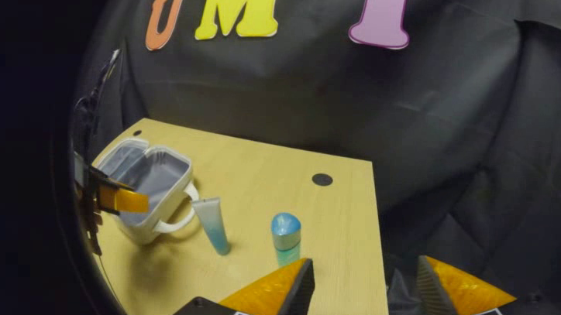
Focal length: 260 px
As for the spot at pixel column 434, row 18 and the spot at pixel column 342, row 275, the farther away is the spot at pixel column 434, row 18.
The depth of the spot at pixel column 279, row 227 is 31.2 cm.
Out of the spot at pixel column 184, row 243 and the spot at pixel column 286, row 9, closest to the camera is the spot at pixel column 184, row 243.
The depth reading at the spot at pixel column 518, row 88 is 49.9 cm.
